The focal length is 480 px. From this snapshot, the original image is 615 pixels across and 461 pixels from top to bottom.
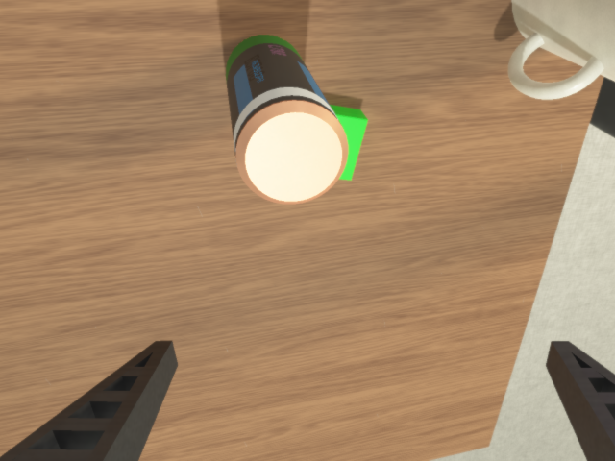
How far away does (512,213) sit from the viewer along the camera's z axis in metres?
0.442

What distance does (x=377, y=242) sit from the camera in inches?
17.05

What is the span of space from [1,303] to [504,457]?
2464 mm

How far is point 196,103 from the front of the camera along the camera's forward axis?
337mm

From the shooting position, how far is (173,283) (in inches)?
16.52

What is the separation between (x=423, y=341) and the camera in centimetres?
52.2

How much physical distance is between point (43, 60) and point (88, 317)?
21.4cm

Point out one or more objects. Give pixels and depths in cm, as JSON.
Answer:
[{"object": "can", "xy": [282, 123], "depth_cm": 21.3}]

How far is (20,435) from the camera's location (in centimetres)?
49.0

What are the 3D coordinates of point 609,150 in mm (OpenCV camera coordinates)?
(884, -235, 1351)

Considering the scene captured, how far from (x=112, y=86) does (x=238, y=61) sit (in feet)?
0.303

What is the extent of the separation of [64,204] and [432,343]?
38.2 cm

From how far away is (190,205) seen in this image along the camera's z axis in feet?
1.248

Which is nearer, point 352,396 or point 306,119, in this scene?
point 306,119

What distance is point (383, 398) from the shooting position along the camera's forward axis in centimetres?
56.7

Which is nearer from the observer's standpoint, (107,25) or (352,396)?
(107,25)

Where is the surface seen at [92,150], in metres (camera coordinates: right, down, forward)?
(-0.147, -0.055, 0.344)
